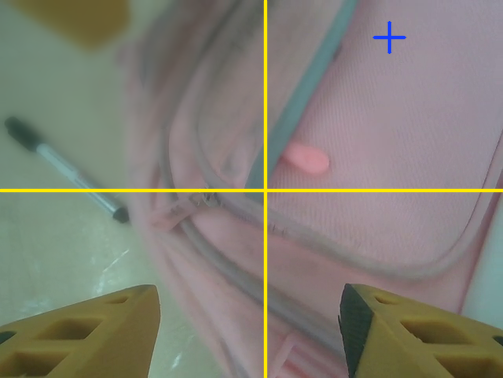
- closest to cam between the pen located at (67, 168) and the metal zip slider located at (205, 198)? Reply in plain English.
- Between the pen located at (67, 168) and the metal zip slider located at (205, 198), the lens is nearest to the metal zip slider.
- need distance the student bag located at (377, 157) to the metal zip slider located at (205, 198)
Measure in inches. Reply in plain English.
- The distance separating the student bag located at (377, 157) and the metal zip slider located at (205, 198) is roughly 3.5 in.
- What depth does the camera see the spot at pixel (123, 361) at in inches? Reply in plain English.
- The distance between the lens and the spot at pixel (123, 361) is 2.8 in.
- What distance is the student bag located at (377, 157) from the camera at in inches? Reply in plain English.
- The student bag located at (377, 157) sits 6.1 in from the camera.
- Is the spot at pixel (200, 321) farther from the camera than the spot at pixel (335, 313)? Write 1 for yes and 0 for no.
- 1
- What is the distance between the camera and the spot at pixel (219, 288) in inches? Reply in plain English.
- Relative to the camera, the spot at pixel (219, 288) sits at a depth of 6.5 in.
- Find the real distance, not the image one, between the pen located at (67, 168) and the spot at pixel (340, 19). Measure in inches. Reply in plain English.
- Going straight from the pen located at (67, 168) to the spot at pixel (340, 19) covers 8.9 in.
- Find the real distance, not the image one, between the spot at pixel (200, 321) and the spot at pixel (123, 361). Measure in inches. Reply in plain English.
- The estimated distance from the spot at pixel (123, 361) to the spot at pixel (200, 321) is 4.9 in.
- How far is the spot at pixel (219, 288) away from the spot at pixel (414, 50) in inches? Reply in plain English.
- Straight-line distance, the spot at pixel (219, 288) to the spot at pixel (414, 50): 6.6 in.
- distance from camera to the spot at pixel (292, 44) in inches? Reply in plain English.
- The spot at pixel (292, 44) appears at a camera distance of 6.6 in.
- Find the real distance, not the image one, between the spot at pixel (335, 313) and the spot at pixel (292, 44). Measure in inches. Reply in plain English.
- The 3D distance between the spot at pixel (335, 313) and the spot at pixel (292, 44) comes to 5.6 in.
